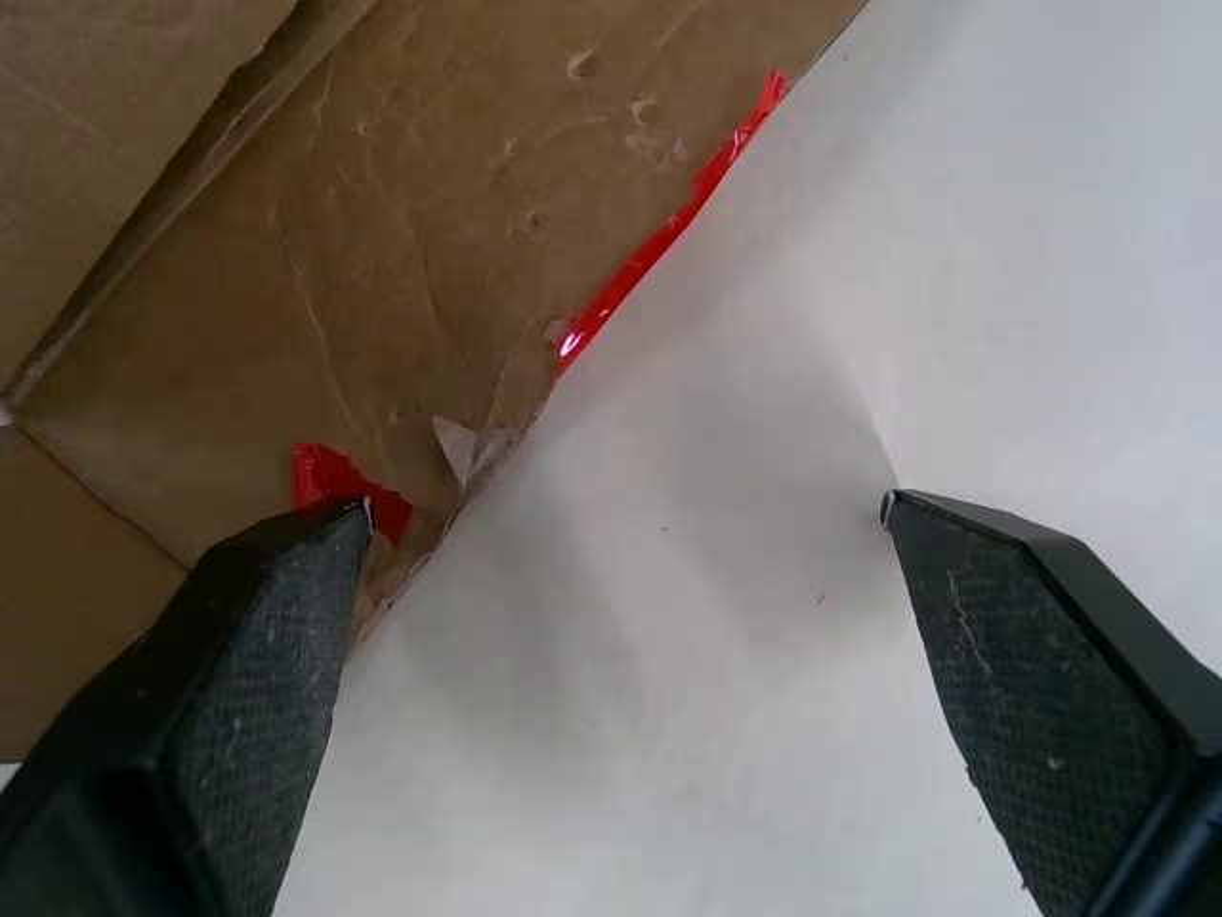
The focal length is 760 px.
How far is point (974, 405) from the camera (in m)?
0.11
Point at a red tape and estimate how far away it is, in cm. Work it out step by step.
Pixel: (579, 333)
Opposite edges: (560, 360), (786, 78)
Apparent size = √((786 - 560)² + (360 - 78)²) = 361 px
Physical size ≈ 4.5 cm
Distance = focal length · physical size / apparent size = 760 · 4.5 / 361 = 9.5 cm
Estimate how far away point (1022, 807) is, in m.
0.07
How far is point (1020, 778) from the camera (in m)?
0.07
